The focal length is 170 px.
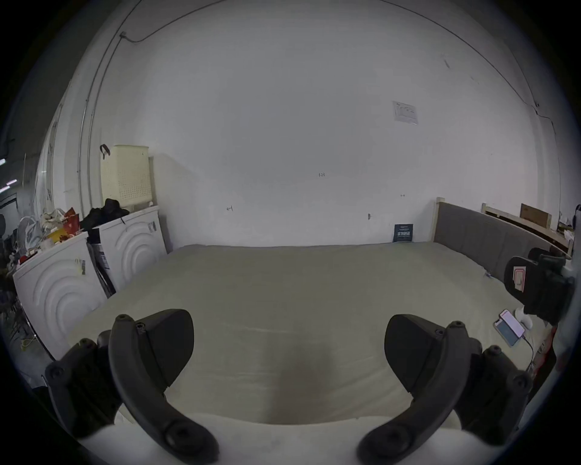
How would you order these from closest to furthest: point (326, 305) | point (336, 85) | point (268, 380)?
point (268, 380), point (326, 305), point (336, 85)

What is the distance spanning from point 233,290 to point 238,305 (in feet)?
0.336

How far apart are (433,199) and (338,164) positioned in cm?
84.3

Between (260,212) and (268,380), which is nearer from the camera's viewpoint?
(268,380)

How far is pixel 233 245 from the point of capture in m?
1.234

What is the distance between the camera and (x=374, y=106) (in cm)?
88.2

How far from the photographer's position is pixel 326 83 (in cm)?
85.3

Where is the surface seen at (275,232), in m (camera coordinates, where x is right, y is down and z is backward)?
(-0.105, -0.007, -1.179)

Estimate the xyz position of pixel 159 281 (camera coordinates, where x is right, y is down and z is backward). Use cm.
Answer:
(-68.6, 25.0, -70.0)

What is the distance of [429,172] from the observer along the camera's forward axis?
984mm

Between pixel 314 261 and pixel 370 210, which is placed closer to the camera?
pixel 314 261

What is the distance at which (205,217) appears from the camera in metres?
1.179

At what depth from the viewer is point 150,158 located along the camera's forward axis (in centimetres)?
104.3

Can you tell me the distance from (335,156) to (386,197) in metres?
0.459

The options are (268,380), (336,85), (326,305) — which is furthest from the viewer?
(336,85)

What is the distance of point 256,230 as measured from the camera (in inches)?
46.60

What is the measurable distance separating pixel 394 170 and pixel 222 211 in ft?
4.106

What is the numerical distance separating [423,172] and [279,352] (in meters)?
1.420

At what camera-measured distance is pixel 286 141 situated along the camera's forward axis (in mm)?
1000

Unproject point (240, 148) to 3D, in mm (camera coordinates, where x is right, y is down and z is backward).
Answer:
(-336, -566, -1024)

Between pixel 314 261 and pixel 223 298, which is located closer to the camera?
pixel 223 298

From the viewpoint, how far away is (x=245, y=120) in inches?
37.90

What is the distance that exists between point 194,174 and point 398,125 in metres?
1.526
